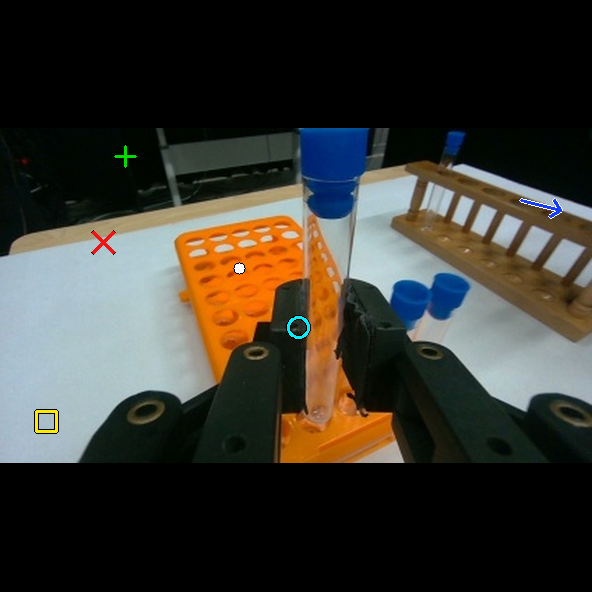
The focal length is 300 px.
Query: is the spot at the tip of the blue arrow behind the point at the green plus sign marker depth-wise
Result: Nope.
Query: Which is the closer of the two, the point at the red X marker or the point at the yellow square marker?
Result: The point at the yellow square marker.
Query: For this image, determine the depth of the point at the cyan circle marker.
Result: 3 in.
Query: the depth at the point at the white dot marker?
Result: 10 in.
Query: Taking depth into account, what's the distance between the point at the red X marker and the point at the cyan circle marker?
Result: 15 in.
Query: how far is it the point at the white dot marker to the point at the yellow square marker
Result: 7 in.
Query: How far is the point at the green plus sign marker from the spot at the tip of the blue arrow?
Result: 64 in.
